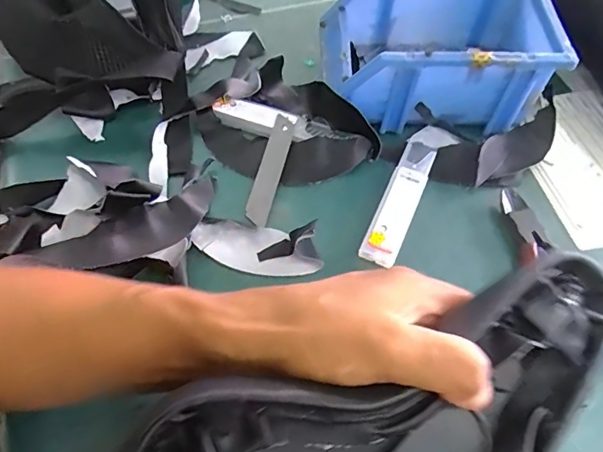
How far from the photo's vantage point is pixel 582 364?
207mm

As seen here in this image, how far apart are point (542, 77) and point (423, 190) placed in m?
0.122

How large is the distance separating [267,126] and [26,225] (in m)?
0.196

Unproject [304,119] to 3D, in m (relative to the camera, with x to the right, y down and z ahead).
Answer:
(0.002, -0.089, 0.403)

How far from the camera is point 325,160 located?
0.387m

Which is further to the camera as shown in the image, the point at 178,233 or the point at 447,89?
the point at 447,89

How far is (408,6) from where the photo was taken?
0.441 metres

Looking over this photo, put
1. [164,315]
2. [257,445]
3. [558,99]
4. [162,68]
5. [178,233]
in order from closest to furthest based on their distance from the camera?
1. [257,445]
2. [164,315]
3. [178,233]
4. [162,68]
5. [558,99]

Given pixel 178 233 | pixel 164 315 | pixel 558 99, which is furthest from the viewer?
pixel 558 99

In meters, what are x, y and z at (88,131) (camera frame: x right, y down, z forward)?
(-0.181, -0.080, 0.396)

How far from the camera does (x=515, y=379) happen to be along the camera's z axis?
0.212m

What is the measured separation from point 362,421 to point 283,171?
22.5 centimetres

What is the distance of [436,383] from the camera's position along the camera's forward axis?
181 mm

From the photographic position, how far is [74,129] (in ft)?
1.312

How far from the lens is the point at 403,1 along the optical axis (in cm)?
43.7

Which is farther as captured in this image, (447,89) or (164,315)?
(447,89)

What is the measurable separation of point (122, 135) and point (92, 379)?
0.780ft

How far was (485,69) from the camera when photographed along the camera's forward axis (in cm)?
37.0

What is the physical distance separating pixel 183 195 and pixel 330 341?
0.672ft

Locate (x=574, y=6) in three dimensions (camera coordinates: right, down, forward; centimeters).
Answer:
(26.1, -21.1, 47.6)

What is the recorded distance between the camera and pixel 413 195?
36.5 centimetres

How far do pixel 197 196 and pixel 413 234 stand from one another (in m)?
0.162

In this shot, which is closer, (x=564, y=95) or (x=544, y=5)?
(x=544, y=5)
